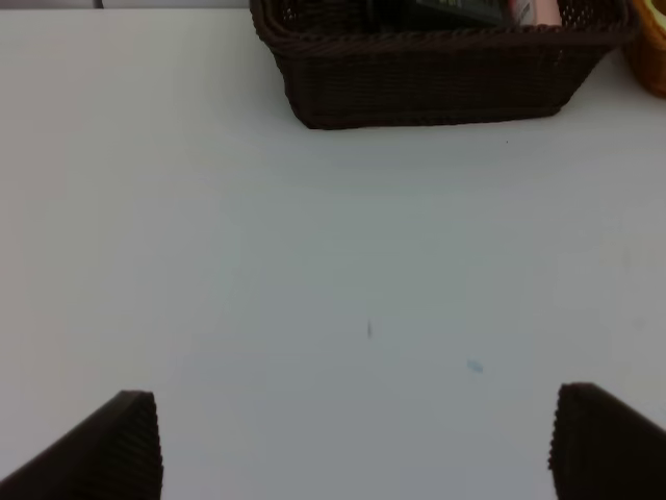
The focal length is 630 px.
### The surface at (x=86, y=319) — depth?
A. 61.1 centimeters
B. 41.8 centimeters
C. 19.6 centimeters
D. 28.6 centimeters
B

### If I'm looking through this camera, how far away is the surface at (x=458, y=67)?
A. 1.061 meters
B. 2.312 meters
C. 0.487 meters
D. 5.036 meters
C

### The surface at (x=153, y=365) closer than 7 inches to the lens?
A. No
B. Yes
A

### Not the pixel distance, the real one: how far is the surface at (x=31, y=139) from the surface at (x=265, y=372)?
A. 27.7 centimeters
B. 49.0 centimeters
A

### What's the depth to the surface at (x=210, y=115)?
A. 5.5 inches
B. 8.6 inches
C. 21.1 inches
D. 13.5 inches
C

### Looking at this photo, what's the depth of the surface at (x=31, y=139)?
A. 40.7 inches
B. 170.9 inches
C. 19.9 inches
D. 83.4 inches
C

